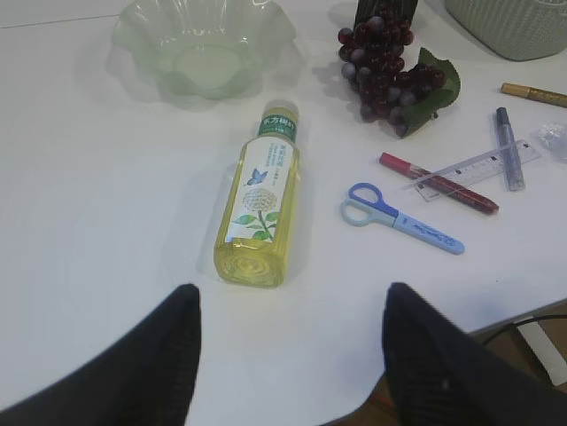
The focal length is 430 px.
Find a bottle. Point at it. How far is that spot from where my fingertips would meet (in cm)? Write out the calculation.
Where the fingertips would meet: at (292, 313), depth ≈ 12.0 cm
Bottle: at (257, 225), depth ≈ 35.0 cm
Forward = object depth - fingertip depth = 35.0 - 12.0 = 23.0 cm
Right of the fingertips ≈ -2.4 cm
Down from the fingertips ≈ -1.0 cm
Distance = sqrt(forward^2 + right^2 + down^2) = sqrt(23.0^2 + (-2.4)^2 + (-1.0)^2) = 23.1 cm
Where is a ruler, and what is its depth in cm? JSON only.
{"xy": [473, 170], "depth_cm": 47.1}
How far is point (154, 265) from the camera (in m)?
0.394
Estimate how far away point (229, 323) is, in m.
0.364
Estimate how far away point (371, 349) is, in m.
0.358
